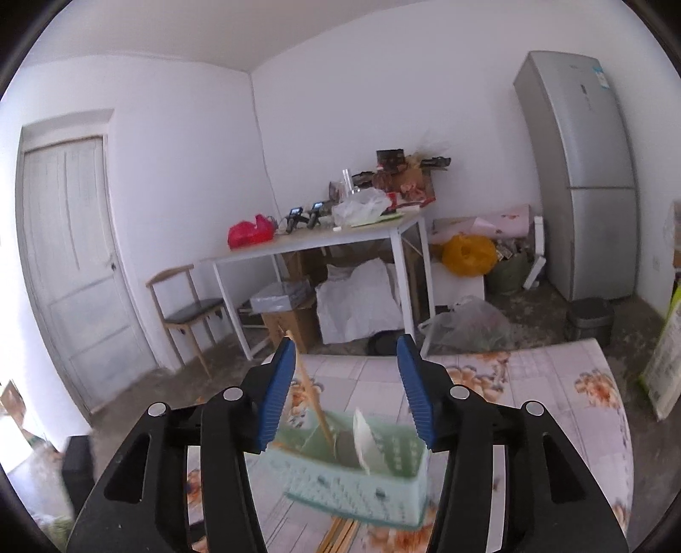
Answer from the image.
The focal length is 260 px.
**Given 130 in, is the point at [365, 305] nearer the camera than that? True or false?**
True.

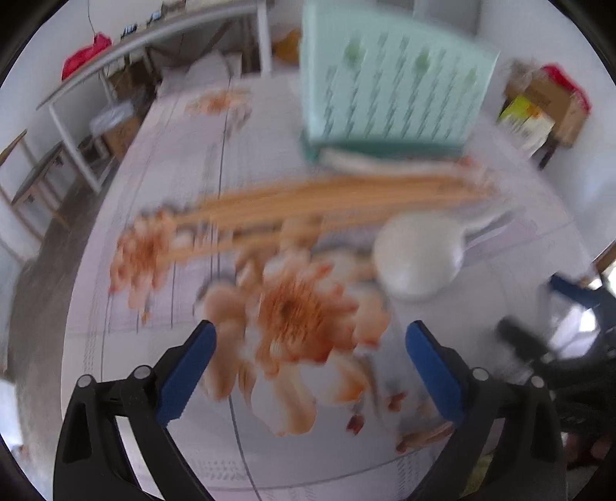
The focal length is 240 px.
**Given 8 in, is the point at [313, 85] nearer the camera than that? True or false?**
True.

